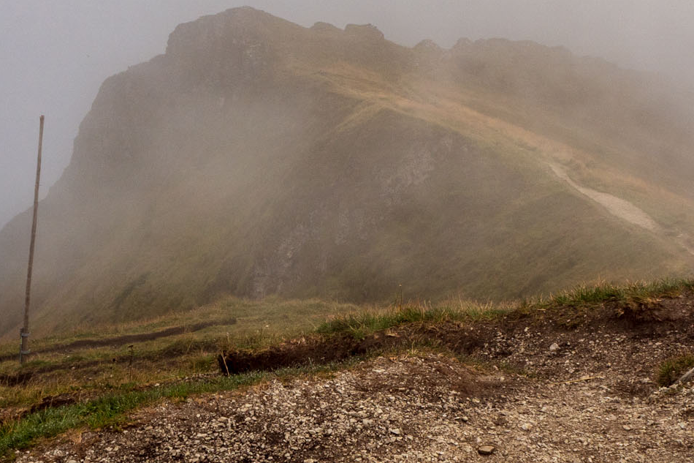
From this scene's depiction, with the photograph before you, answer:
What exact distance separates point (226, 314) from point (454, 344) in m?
26.5

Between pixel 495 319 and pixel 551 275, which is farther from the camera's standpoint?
pixel 551 275

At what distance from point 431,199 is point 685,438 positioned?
57228 mm

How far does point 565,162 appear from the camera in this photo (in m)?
71.1

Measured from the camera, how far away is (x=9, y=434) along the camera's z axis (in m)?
14.4

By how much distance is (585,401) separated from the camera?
15524 millimetres

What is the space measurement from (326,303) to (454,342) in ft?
84.1

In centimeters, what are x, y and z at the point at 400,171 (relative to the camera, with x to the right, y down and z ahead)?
(619, -659, 7453)

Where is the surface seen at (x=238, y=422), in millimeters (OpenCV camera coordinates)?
(-2211, 3980, 14053)

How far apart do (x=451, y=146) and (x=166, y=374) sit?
5486 cm

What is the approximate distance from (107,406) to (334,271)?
57907 millimetres

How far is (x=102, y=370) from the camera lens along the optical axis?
30256mm

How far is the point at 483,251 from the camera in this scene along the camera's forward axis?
2268 inches

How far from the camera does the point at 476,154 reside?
70.4m

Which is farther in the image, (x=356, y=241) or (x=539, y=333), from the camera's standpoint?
(x=356, y=241)

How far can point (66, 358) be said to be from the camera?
34.5 meters

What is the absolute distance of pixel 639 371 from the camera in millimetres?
17054

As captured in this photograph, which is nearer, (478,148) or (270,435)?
(270,435)

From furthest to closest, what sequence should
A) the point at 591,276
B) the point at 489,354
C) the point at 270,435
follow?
the point at 591,276 > the point at 489,354 > the point at 270,435

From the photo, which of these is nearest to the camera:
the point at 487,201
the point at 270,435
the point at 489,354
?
the point at 270,435

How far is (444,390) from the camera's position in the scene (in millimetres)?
15861

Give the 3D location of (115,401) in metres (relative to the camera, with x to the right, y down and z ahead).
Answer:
(-5.22, 3.89, 15.56)

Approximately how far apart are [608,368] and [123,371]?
1922 cm
